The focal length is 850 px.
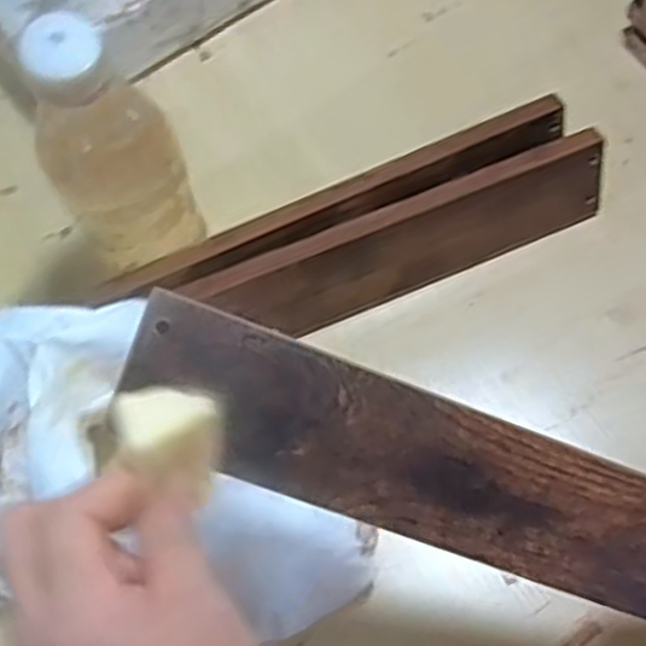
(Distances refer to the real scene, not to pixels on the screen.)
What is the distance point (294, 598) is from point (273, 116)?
0.380m

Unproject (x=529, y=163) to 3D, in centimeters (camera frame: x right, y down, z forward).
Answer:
(13.9, -10.3, 58.2)

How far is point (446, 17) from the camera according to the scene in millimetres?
718

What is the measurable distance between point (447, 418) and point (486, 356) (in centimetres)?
24.4

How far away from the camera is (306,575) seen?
49.2 centimetres

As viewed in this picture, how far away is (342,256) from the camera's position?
589mm

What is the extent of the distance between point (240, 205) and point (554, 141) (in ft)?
0.770

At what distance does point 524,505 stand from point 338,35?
1.579 ft

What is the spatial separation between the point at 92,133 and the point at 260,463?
9.03 inches

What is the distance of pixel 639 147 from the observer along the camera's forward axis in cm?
64.7

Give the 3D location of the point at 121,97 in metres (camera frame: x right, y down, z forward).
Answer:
(-0.102, -0.113, 0.483)

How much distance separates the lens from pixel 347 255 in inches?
23.21

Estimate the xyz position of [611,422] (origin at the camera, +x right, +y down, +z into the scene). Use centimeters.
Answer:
(19.3, 6.6, 55.0)

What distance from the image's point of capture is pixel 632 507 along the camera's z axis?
0.349 metres

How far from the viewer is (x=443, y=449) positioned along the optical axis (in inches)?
13.77

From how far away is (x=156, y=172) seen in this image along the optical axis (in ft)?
1.682

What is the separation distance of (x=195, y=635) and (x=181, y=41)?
20.76 inches

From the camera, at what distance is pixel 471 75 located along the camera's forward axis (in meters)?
0.704
